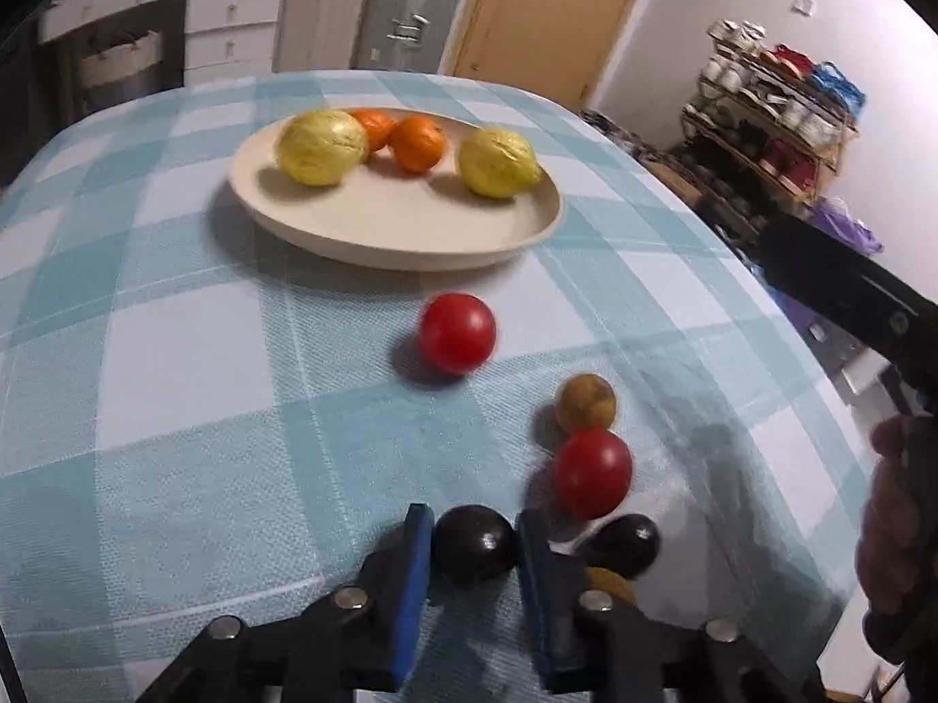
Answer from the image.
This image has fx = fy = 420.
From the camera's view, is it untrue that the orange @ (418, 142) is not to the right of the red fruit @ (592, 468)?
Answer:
No
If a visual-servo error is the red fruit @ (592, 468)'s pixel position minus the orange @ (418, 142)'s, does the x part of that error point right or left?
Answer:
Right
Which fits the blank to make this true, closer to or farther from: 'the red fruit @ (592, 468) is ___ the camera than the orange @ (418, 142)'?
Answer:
Closer to
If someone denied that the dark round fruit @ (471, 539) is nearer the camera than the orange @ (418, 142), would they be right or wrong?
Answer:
Wrong
